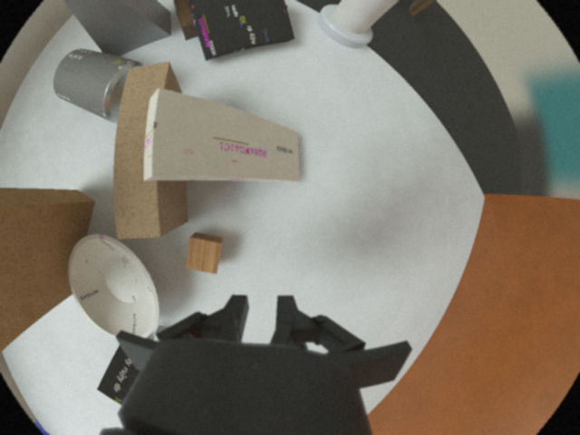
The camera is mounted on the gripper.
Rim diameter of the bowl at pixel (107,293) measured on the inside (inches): 4.2 inches
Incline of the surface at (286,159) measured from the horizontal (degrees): 39 deg
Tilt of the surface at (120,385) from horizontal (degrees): 43 deg
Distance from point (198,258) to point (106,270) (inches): 4.9 inches
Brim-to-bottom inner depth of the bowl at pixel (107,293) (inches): 1.4 inches
